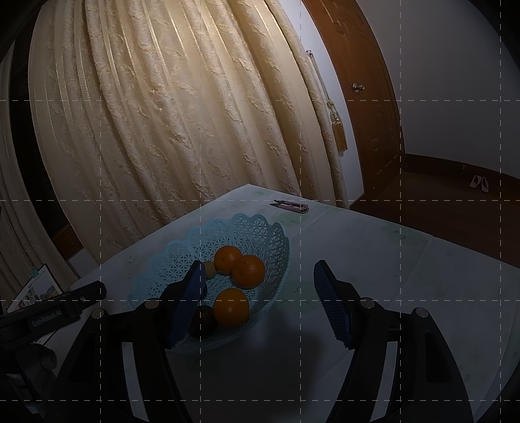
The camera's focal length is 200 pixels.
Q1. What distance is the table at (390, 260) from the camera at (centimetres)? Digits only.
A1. 18.3

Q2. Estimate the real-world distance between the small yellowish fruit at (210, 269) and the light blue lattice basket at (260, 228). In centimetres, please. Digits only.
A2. 9.0

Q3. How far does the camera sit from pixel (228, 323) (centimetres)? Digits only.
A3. 17.1

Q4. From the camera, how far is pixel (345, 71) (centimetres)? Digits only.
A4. 106.1

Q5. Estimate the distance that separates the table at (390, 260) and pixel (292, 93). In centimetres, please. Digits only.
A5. 79.5

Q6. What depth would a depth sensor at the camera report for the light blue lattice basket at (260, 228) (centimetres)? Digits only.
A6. 26.7

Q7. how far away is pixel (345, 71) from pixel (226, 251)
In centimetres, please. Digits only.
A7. 149.4

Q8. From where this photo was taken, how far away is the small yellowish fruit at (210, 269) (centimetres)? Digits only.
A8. 26.3

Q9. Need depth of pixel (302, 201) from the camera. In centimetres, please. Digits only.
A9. 38.0

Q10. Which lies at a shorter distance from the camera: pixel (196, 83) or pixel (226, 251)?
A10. pixel (226, 251)

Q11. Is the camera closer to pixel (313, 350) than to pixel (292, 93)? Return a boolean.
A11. true

